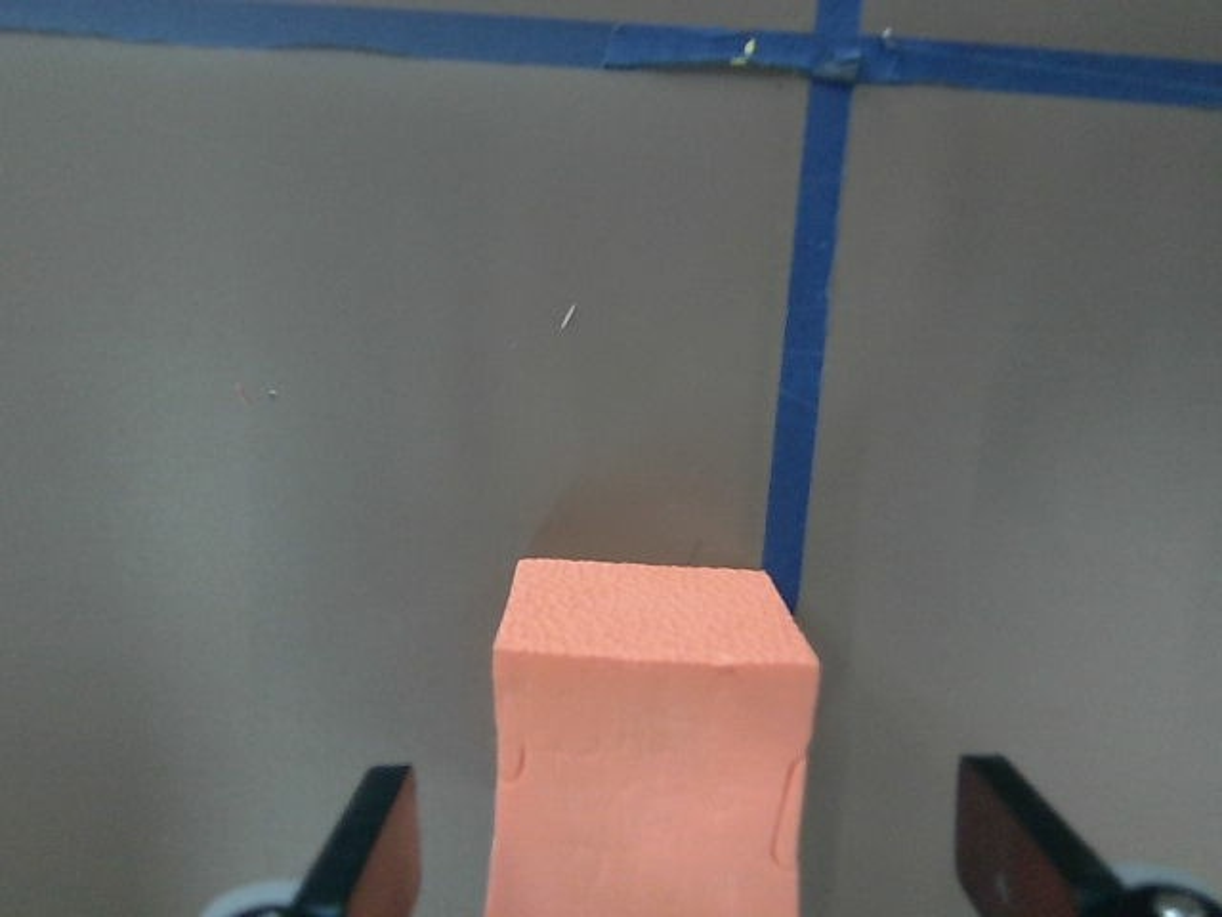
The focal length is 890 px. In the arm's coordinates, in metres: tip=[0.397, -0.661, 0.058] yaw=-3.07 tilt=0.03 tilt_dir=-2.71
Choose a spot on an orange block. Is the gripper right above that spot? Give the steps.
Orange block: at (659, 686)
Where the gripper would land: (680, 780)
Gap right in the picture ≈ -0.004 m
Gap up in the picture ≈ 0.018 m
Picture right, in the arm's axes = (cos(yaw), sin(yaw)) = (cos(-3.07), sin(-3.07)) = (-0.997, -0.072)
Picture up, in the arm's axes = (-sin(yaw), cos(yaw)) = (0.072, -0.997)
Move = gap right × picture right + gap up × picture up = -0.004 × (-0.997, -0.072) + 0.018 × (0.072, -0.997) = (0.005, -0.018) m
Target = tip + move = (0.397, -0.661) + (0.005, -0.018) = (0.402, -0.679) m
Distance to move = √(0.005² + (-0.018)²) = 0.019 m
Lined up (within 0.02 m)? 0.019 < 0.02, so yes
